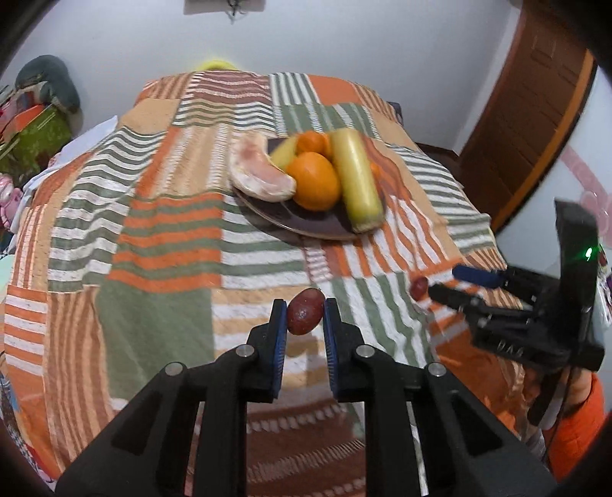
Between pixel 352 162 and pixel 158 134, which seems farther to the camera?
pixel 158 134

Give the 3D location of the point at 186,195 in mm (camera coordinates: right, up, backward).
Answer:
(-133, 56, -232)

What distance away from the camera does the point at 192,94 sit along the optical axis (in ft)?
1.221

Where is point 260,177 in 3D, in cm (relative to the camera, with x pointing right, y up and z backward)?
(-4.4, 6.3, -20.9)

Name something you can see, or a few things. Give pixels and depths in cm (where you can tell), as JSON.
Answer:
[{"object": "small dark red fruit", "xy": [304, 312], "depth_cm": 11.9}, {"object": "wooden door", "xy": [536, 99]}]

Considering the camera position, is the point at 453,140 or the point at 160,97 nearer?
the point at 160,97

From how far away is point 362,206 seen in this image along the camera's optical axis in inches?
8.47

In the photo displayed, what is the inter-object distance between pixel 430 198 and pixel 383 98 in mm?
1405

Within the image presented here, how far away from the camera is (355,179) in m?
0.219

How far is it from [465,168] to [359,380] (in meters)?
2.337

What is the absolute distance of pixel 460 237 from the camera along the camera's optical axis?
0.968ft

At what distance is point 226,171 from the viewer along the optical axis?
0.264 metres

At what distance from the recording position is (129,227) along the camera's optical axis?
19.3 cm

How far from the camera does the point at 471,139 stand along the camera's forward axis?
158.9 cm

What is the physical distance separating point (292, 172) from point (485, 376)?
0.978ft

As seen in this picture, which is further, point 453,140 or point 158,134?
point 453,140

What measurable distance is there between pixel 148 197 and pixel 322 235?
19.9 cm

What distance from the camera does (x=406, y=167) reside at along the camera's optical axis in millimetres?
369
